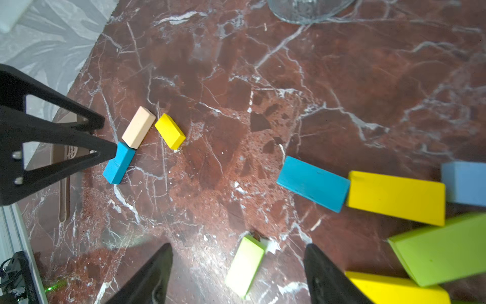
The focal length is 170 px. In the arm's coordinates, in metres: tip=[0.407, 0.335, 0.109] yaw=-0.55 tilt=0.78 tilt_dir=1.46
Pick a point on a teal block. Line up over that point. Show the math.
Teal block: at (312, 183)
Where the gripper would land: (273, 224)
Offset right in the picture: about 0.042 m
Offset up in the picture: about 0.039 m
Picture right, in the arm's axes = (cos(yaw), sin(yaw)) = (cos(-0.55), sin(-0.55)) = (0.853, -0.523)
Picture up, in the arm's axes = (-sin(yaw), cos(yaw)) = (0.523, 0.853)
Move = offset right * picture right + offset up * picture up = 0.042 * (0.853, -0.523) + 0.039 * (0.523, 0.853) = (0.056, 0.011) m
Target = tip + move = (0.407, 0.335) + (0.056, 0.011) = (0.463, 0.346) m
Length of the move = sqrt(0.056^2 + 0.011^2) = 0.057 m
Lined up before moving (within 0.02 m)? 0.057 >= 0.02, so no
